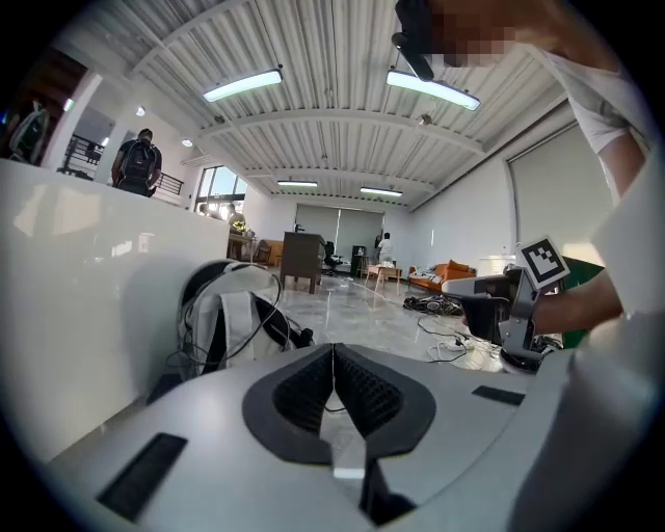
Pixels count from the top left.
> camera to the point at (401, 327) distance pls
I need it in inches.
Maybe 44.2in.
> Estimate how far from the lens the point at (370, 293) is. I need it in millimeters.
The depth is 2464mm.
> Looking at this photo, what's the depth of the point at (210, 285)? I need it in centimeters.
30.7cm or so.
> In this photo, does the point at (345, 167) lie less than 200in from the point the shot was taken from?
Yes.
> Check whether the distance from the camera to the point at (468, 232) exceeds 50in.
Yes.
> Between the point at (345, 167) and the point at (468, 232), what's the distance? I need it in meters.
Straight line: 3.319m.
